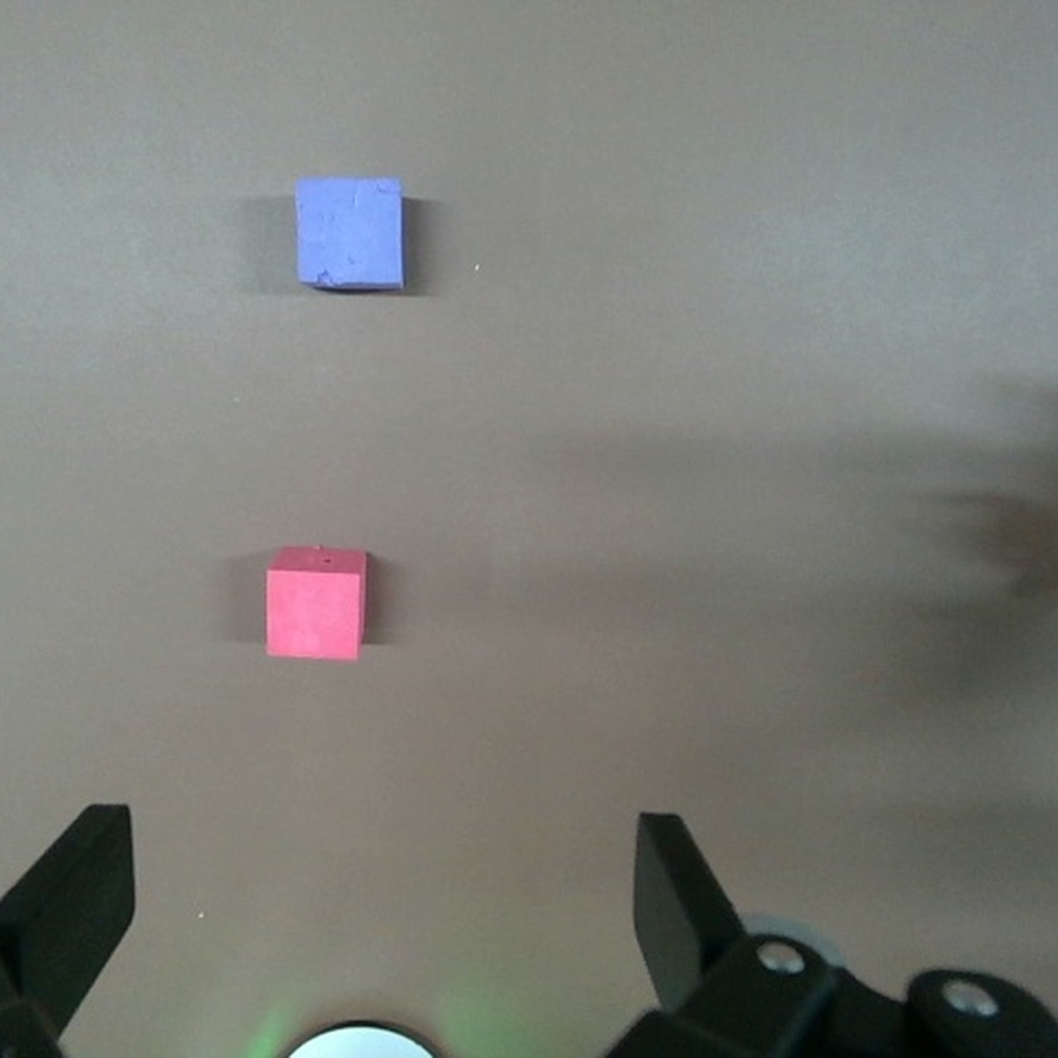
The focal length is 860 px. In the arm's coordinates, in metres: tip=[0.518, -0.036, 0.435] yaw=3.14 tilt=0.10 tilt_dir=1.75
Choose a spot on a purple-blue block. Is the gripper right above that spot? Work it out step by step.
Purple-blue block: at (347, 214)
Where the gripper would land: (411, 507)
Error right in the picture ≈ -0.032 m
Error up in the picture ≈ 0.185 m
Picture right, in the arm's axes = (cos(yaw), sin(yaw)) = (cos(3.14), sin(3.14)) = (-1.000, 0.002)
Picture up, in the arm's axes = (-sin(yaw), cos(yaw)) = (-0.002, -1.000)
Move = error right · picture right + error up · picture up = -0.032 · (-1.000, 0.002) + 0.185 · (-0.002, -1.000) = (0.032, -0.185) m
Goal = tip + move = (0.518, -0.036) + (0.032, -0.185) = (0.550, -0.221) m
Length of the move = √(0.032² + (-0.185)²) = 0.188 m
Lined up (within 0.02 m)? 0.188 ≥ 0.02, so no
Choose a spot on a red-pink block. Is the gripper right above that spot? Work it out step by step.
Red-pink block: at (311, 583)
Where the gripper would land: (411, 507)
Error right in the picture ≈ -0.065 m
Error up in the picture ≈ -0.038 m
Picture right, in the arm's axes = (cos(yaw), sin(yaw)) = (cos(3.14), sin(3.14)) = (-1.000, 0.002)
Picture up, in the arm's axes = (-sin(yaw), cos(yaw)) = (-0.002, -1.000)
Move = error right · picture right + error up · picture up = -0.065 · (-1.000, 0.002) + (-0.038) · (-0.002, -1.000) = (0.065, 0.038) m
Goal = tip + move = (0.518, -0.036) + (0.065, 0.038) = (0.583, 0.002) m
Length of the move = √(0.065² + 0.038²) = 0.075 m
Lined up (within 0.02 m)? 0.075 ≥ 0.02, so no
